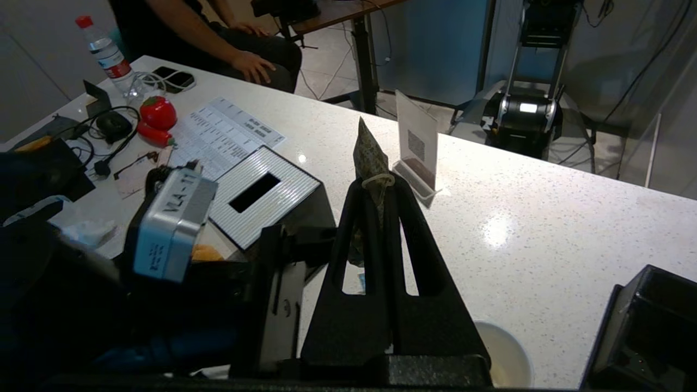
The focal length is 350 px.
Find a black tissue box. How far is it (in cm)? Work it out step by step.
Position in the image: (261, 191)
Edges: (213, 222), (317, 179)
Size in pixels = √((317 - 213)² + (222 - 179)²) = 113 px
Actual size ≈ 14.2 cm
Distance = focal length × actual size / size in pixels = 350 × 14.2 / 113 = 44.0 cm
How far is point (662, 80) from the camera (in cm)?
119.8
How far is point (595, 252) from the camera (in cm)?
49.4
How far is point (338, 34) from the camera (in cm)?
274.7
